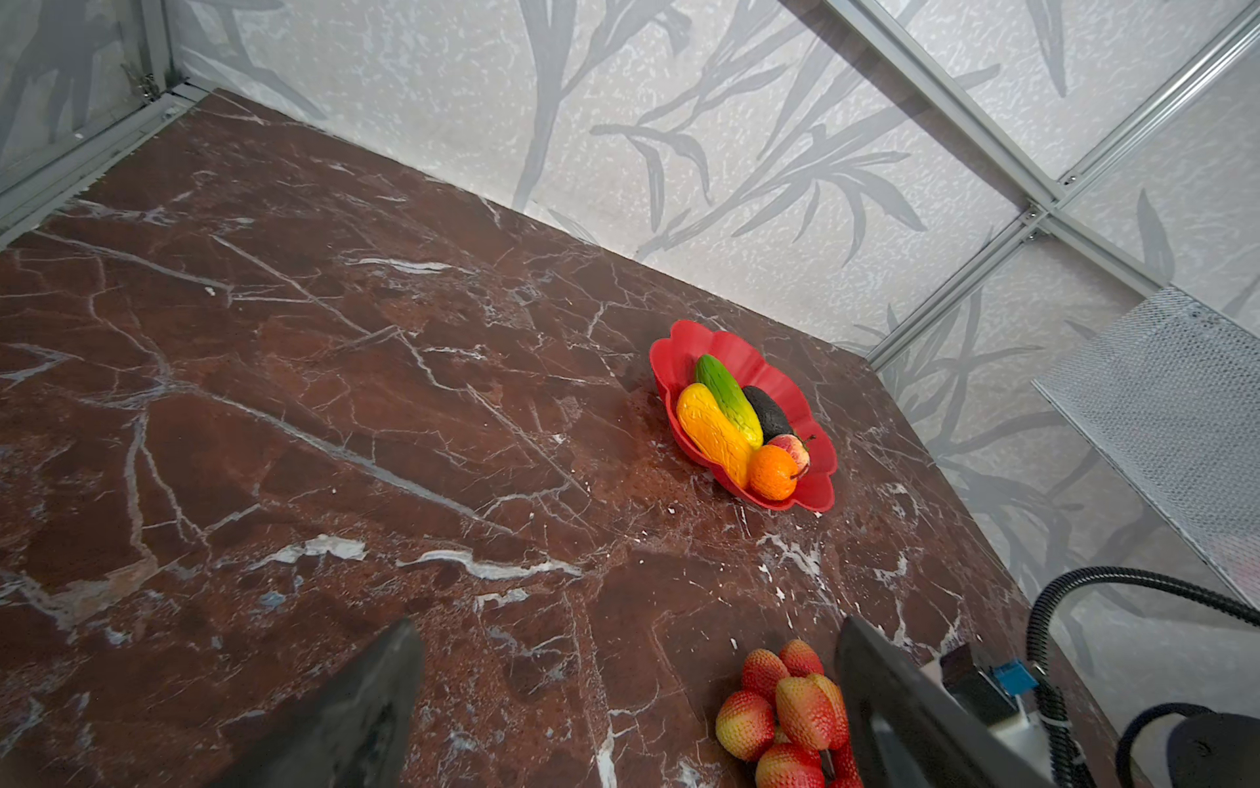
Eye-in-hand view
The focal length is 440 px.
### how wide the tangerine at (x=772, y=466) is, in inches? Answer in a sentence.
The real width of the tangerine at (x=772, y=466) is roughly 1.8 inches.

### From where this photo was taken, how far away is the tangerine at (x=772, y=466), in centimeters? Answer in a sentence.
The tangerine at (x=772, y=466) lies at roughly 42.7 centimeters from the camera.

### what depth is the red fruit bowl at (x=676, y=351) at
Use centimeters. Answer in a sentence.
The distance between the lens and the red fruit bowl at (x=676, y=351) is 53.1 centimeters.

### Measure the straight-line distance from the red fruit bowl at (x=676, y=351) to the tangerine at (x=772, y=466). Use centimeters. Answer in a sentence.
The red fruit bowl at (x=676, y=351) and the tangerine at (x=772, y=466) sit about 17.3 centimeters from each other.

